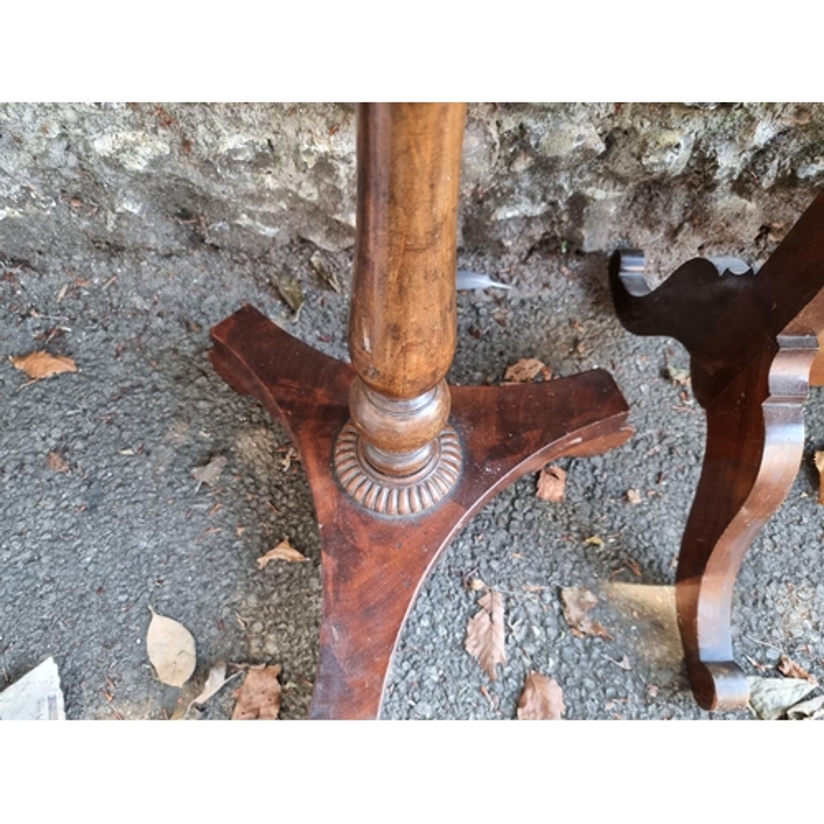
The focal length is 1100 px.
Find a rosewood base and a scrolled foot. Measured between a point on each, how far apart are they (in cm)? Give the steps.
Rosewood base: at (399, 541), depth ≈ 91.3 cm
Scrolled foot: at (719, 686), depth ≈ 89.7 cm
Offset across the image ≈ 28.6 cm
Depth offset = 91.3 - 89.7 = 1.6 cm
Straight-line distance = √(offset across the image² + depth offset²) = √(28.6² + 1.6²) = 28.6 cm
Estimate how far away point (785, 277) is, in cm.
80.5
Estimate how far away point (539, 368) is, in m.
1.11
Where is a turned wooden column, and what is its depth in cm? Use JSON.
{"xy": [402, 309], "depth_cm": 73.2}
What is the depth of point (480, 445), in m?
0.97
